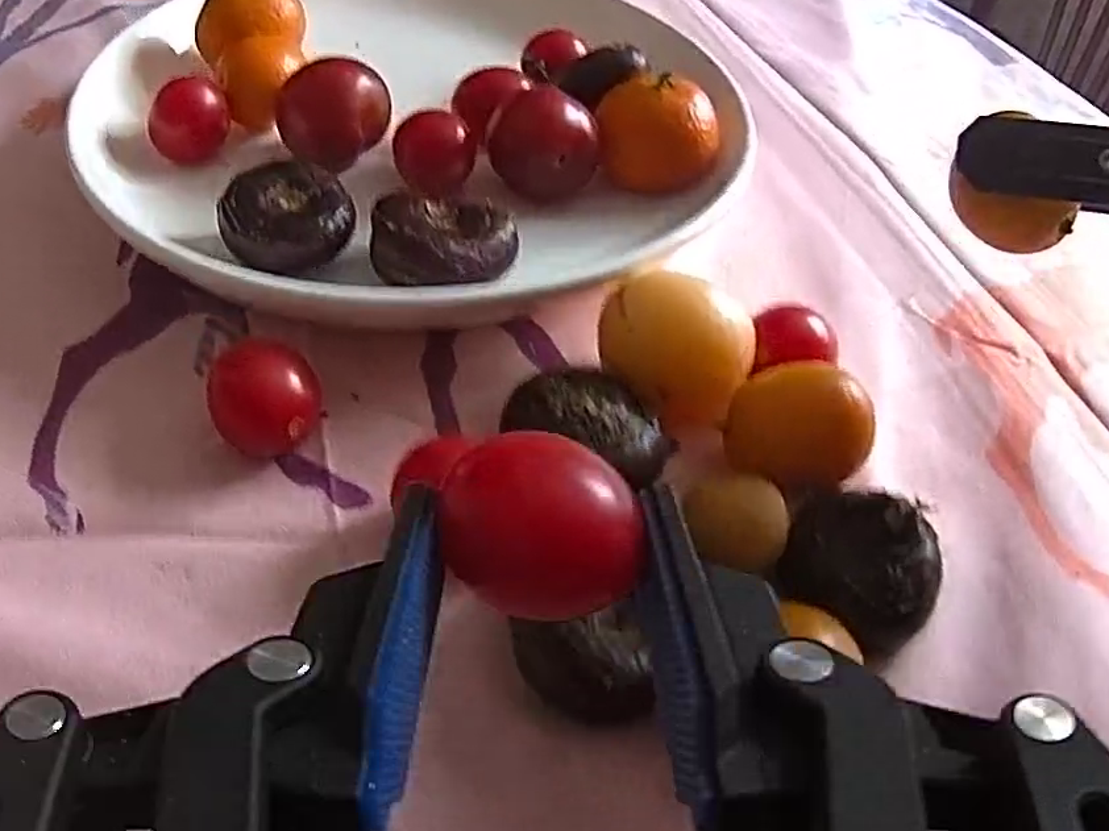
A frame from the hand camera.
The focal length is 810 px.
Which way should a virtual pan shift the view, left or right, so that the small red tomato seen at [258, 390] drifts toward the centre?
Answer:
left
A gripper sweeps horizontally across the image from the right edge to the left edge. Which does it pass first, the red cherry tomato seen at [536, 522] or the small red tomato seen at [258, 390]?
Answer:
the red cherry tomato
